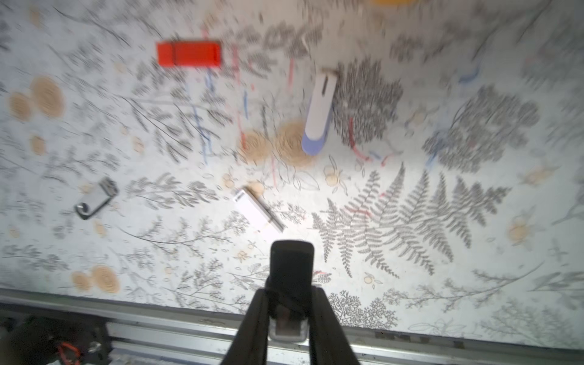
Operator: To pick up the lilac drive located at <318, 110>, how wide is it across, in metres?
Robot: Roughly 0.02 m.
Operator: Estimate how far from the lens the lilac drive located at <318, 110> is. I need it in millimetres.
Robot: Roughly 162 mm.
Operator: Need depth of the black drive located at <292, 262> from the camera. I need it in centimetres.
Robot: Its depth is about 9 cm.
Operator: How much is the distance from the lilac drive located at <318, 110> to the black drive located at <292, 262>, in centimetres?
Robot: 12 cm or so.
